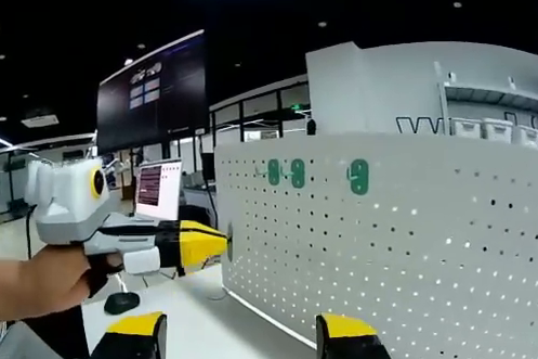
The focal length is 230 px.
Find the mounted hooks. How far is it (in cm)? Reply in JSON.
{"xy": [298, 172], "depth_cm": 34.2}
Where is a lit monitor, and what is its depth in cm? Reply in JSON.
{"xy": [158, 190], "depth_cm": 85.9}
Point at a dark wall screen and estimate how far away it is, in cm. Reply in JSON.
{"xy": [153, 89], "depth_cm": 66.8}
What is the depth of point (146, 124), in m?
0.707
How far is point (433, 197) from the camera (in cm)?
18.5
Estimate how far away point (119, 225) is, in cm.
20.7
